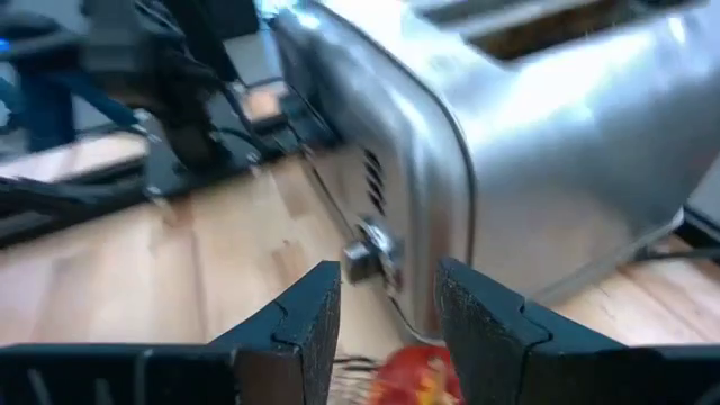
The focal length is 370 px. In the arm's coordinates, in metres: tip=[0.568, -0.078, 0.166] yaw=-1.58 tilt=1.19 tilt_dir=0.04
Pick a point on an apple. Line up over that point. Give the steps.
Apple: pixel (415, 372)
Going straight down, the gripper lands at: (402, 383)
Gap right in the image ≈ 0.007 m
Gap up in the image ≈ 0.004 m
Image right, in the arm's axes = (cos(yaw), sin(yaw)) = (cos(-1.58), sin(-1.58)) = (-0.009, -1.000)
Image up, in the arm's axes = (-sin(yaw), cos(yaw)) = (1.000, -0.009)
Move = gap right · image right + gap up · image up = 0.007 · (-0.009, -1.000) + 0.004 · (1.000, -0.009) = (0.004, -0.007) m
Goal = tip + move = (0.568, -0.078) + (0.004, -0.007) = (0.572, -0.085) m
Length of the move = √(0.004² + (-0.007)²) = 0.008 m
Lined up before moving (within 0.02 m)? 0.008 < 0.02, so yes
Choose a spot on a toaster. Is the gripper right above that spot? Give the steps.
Toaster: pixel (529, 146)
Going straight down, the gripper lands at: (402, 383)
Gap right in the image ≈ 0.063 m
Gap up in the image ≈ 0.067 m
Image right, in the arm's axes = (cos(yaw), sin(yaw)) = (cos(-1.58), sin(-1.58)) = (-0.009, -1.000)
Image up, in the arm's axes = (-sin(yaw), cos(yaw)) = (1.000, -0.009)
Move = gap right · image right + gap up · image up = 0.063 · (-0.009, -1.000) + 0.067 · (1.000, -0.009) = (0.066, -0.064) m
Goal = tip + move = (0.568, -0.078) + (0.066, -0.064) = (0.634, -0.142) m
Length of the move = √(0.066² + (-0.064)²) = 0.092 m
Lined up (within 0.02 m)? 0.092 ≥ 0.02, so no
